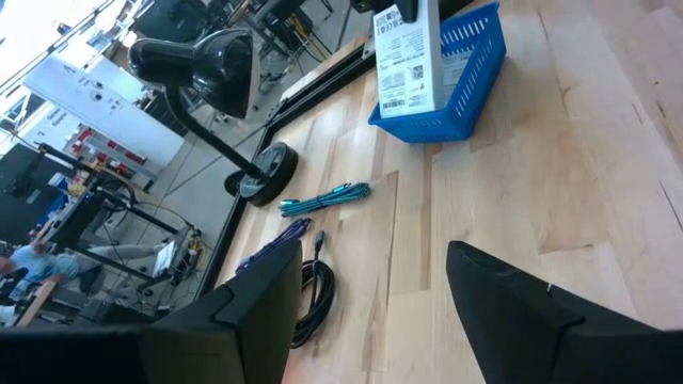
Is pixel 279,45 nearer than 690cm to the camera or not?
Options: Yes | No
Yes
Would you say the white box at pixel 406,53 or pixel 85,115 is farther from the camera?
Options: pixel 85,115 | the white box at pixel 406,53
pixel 85,115
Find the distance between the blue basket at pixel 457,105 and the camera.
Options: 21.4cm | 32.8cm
32.8cm
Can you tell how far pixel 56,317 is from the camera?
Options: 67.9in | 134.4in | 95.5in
95.5in
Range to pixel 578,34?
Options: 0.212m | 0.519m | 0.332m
0.332m
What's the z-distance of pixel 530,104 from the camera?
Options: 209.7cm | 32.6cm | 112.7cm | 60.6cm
32.6cm
